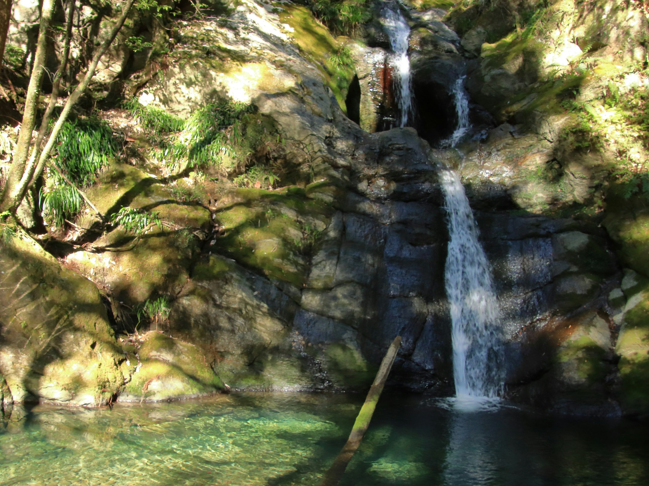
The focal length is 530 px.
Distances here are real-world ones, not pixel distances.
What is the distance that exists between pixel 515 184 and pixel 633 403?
15.0 feet

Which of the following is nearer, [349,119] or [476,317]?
[476,317]

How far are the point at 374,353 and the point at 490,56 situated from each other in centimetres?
897

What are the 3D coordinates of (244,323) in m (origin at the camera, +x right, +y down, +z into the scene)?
(-1.25, 1.26, 8.14)

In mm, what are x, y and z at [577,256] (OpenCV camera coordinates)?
(4174, 225, 9051)

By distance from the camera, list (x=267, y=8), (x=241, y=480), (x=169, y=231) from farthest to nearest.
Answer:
(x=267, y=8) → (x=169, y=231) → (x=241, y=480)

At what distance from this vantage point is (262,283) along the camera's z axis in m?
8.51

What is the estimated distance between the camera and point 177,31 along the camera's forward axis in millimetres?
11620

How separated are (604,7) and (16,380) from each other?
44.1 feet

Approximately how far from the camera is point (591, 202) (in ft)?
32.8

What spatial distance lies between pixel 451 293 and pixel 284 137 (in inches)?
172

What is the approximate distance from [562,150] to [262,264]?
6.39 metres

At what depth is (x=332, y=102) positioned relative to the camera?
11.8 metres

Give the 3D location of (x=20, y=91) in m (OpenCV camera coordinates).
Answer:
(-5.23, -2.62, 8.76)

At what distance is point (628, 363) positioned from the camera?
7.73m

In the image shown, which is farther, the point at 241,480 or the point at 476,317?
the point at 476,317

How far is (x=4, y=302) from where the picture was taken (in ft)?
21.2

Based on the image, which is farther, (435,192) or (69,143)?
(435,192)

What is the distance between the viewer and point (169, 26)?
38.3 ft

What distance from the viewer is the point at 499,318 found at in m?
9.11

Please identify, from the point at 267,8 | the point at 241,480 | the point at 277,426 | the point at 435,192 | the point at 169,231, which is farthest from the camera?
the point at 267,8

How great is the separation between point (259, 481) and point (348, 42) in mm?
12555

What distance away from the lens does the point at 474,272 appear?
956 centimetres
